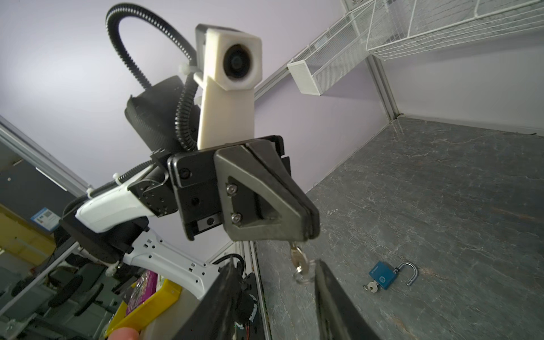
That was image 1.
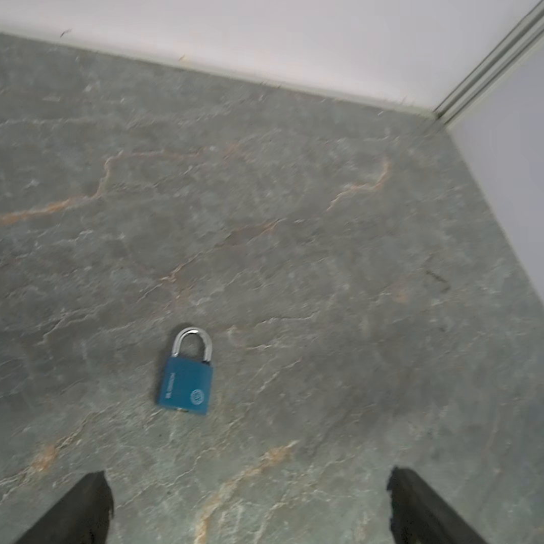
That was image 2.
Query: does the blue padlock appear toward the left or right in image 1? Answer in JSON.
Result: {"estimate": "right"}
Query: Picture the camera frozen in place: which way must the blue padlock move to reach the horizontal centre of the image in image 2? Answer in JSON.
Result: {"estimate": "right"}
